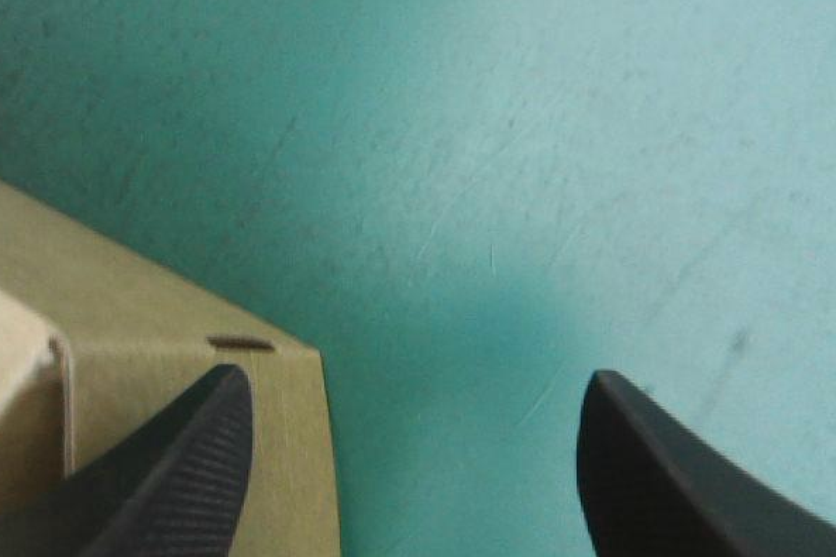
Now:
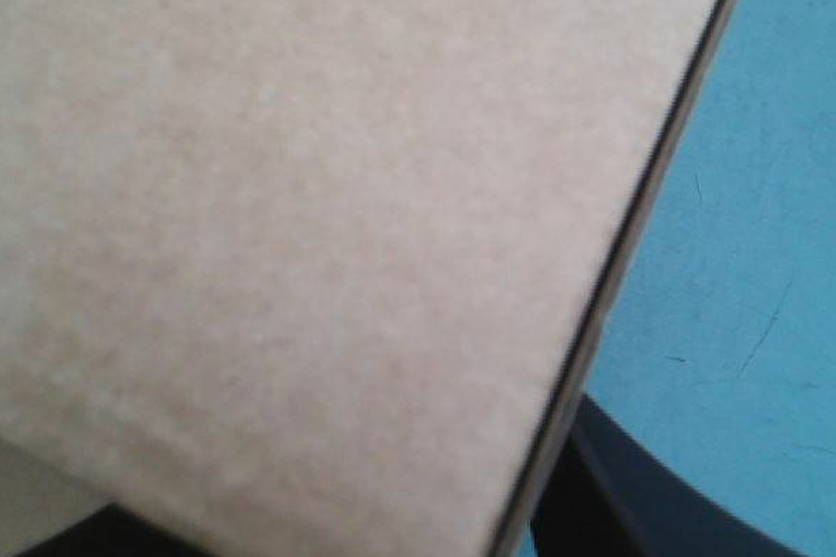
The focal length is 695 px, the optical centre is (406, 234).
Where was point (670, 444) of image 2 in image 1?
[423, 506]
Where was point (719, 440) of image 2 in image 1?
[467, 506]
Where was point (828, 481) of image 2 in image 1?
[560, 551]
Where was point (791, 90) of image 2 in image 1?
[579, 174]
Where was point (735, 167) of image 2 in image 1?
[514, 250]
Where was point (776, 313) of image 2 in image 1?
[533, 394]
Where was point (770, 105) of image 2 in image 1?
[556, 188]
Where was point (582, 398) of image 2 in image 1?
on the gripper
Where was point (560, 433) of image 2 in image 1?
on the gripper
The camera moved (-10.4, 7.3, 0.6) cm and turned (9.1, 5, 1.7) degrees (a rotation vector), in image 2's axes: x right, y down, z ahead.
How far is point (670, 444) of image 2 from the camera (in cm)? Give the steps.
In image 1: (423, 506)
Lens distortion: small
Without the rotation = (423, 506) rotated by (-9.1, -5, -1.7) degrees = (372, 644)
Shift in x = 372 - 670 = -298 px
Pixels from centre = 372 - 406 = -34 px
Depth = (focal length * move right - pixels from centre * move ahead) / shift = (695 * (-10.4) - (-34) * 0.6) / (-298) = (-7228 - (-20.4)) / (-298) = -7207.6 / (-298) = 24.2 cm
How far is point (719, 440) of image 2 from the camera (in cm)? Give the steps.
In image 1: (467, 506)
Lens distortion: small
Without the rotation = (467, 506) rotated by (-9.1, -5, -1.7) degrees = (419, 640)
Shift in x = 419 - 719 = -300 px
Pixels from centre = 419 - 406 = 13 px
Depth = (focal length * move right - pixels from centre * move ahead) / shift = (695 * (-10.4) - 13 * 0.6) / (-300) = (-7228 - 7.8) / (-300) = -7235.8 / (-300) = 24.1 cm
